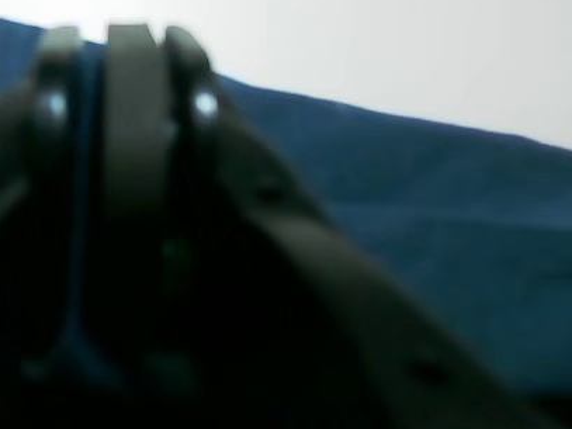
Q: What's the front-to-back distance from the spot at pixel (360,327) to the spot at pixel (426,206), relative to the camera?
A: 118 millimeters.
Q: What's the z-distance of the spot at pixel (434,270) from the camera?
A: 186 millimeters.
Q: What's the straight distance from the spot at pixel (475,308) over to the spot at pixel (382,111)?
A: 49 millimeters.
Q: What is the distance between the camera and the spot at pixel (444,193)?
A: 191 millimeters.
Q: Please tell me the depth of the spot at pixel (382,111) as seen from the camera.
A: 194 millimeters.
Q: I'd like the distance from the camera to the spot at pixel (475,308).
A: 186 millimeters.
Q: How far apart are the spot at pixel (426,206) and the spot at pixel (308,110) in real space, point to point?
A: 34 millimeters.
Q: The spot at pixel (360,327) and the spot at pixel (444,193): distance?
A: 124 millimeters.
